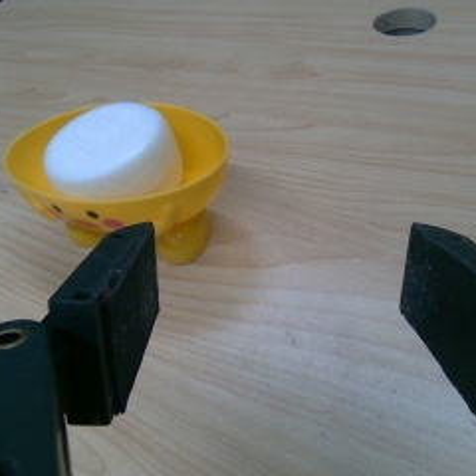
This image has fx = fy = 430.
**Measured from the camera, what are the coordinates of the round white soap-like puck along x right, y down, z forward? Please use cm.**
(-6.0, -3.7, 19.7)

